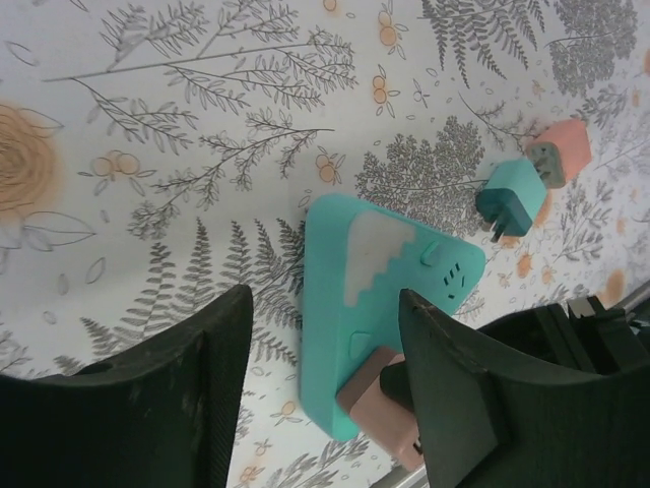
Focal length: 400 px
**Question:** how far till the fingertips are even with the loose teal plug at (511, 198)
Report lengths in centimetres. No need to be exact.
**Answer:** 13 cm.

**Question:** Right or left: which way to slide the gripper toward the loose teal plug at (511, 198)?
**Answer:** Right.

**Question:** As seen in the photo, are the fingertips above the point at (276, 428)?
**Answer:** Yes.

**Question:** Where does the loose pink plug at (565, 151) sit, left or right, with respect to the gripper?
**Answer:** Right.

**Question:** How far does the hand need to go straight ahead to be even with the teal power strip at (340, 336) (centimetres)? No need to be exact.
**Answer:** 1 cm.

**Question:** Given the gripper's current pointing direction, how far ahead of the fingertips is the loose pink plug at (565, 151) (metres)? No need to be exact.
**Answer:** 0.17 m.

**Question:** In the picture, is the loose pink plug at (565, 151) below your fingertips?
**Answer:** No.

